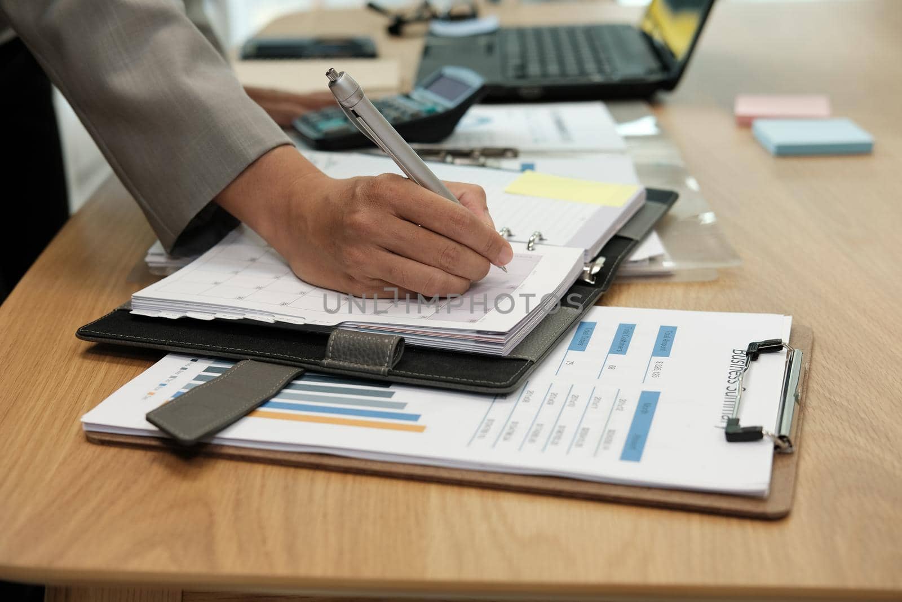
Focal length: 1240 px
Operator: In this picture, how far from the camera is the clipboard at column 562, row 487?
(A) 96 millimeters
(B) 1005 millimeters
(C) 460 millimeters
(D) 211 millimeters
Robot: C
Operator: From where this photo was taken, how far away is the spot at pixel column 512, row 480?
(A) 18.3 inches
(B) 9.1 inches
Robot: A
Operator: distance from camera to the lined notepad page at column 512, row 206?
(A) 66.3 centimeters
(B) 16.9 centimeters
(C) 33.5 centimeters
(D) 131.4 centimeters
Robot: A
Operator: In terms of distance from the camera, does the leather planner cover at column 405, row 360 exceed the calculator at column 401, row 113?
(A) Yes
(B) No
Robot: B
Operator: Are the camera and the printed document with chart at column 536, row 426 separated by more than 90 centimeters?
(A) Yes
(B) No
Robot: B
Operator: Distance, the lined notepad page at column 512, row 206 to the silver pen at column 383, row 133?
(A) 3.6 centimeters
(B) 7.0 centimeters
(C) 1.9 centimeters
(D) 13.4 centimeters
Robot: D
